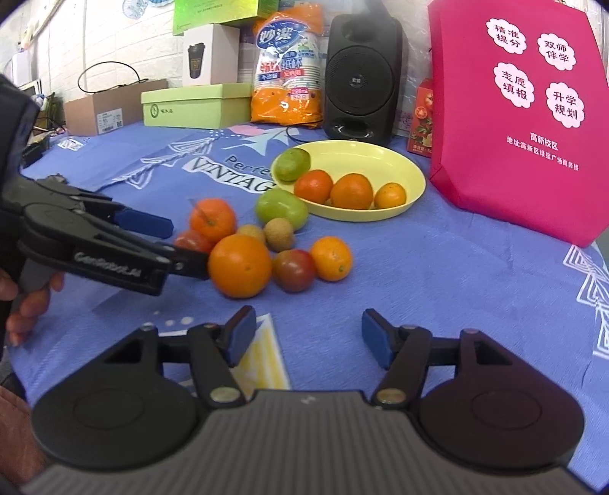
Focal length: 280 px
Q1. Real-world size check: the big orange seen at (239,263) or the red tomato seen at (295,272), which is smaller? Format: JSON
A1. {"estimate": "red tomato"}

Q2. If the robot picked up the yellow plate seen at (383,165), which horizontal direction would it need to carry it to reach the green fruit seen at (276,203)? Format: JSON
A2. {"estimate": "left"}

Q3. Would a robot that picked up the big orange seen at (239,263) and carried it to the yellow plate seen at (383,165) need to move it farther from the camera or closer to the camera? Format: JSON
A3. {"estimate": "farther"}

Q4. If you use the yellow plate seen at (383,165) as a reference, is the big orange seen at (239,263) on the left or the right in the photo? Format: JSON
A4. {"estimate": "left"}

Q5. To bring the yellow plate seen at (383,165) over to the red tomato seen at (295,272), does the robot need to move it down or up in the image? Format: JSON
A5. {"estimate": "down"}

